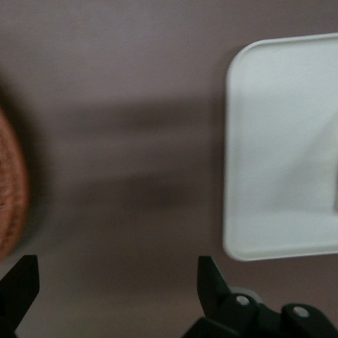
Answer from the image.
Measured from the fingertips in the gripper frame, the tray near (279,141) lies 6.8 inches right, 2.5 inches up and 6.3 inches forward.
